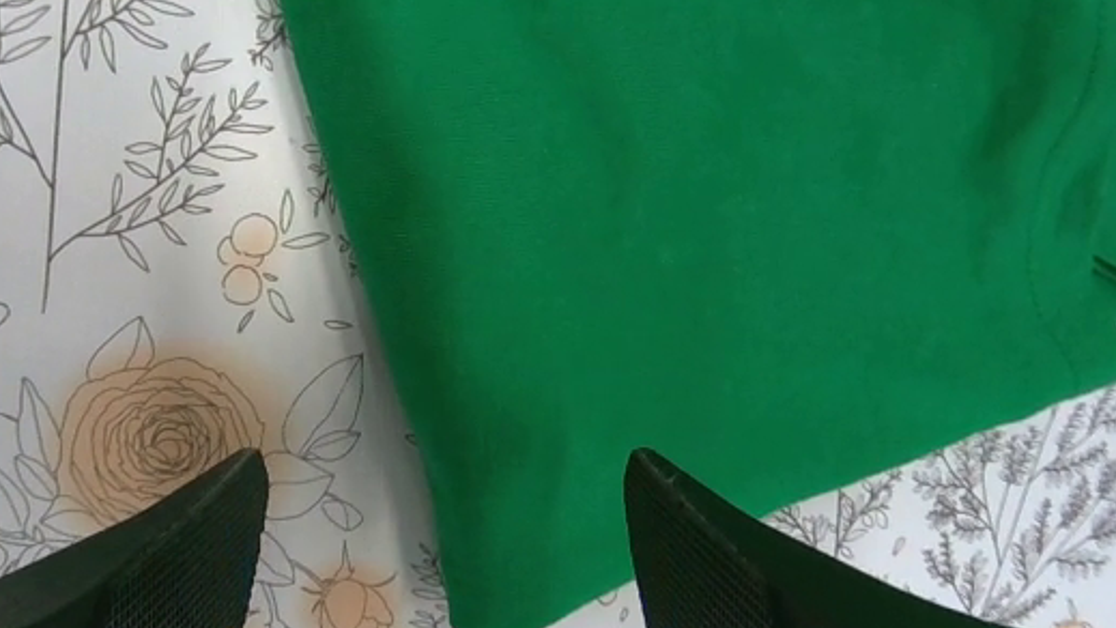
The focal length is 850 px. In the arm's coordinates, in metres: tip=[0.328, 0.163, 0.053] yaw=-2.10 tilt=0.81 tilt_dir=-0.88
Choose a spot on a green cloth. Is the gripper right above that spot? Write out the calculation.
Green cloth: at (714, 130)
Spot straight below the gripper: (382, 424)
Offset right in the picture ≈ 0.075 m
Offset up in the picture ≈ 0.065 m
Picture right, in the arm's axes = (cos(yaw), sin(yaw)) = (cos(-2.10), sin(-2.10)) = (-0.505, -0.863)
Picture up, in the arm's axes = (-sin(yaw), cos(yaw)) = (0.863, -0.505)
Move = offset right * picture right + offset up * picture up = 0.075 * (-0.505, -0.863) + 0.065 * (0.863, -0.505) = (0.018, -0.098) m
New position = tip + move = (0.328, 0.163) + (0.018, -0.098) = (0.346, 0.065) m
Length of the move = sqrt(0.018^2 + (-0.098)^2) = 0.100 m
Lined up (within 0.02 m)? 0.100 >= 0.02, so no
